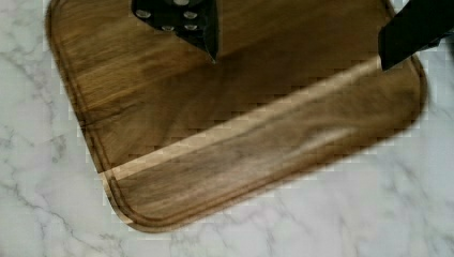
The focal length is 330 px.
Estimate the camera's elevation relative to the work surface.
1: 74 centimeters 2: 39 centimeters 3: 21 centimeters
2
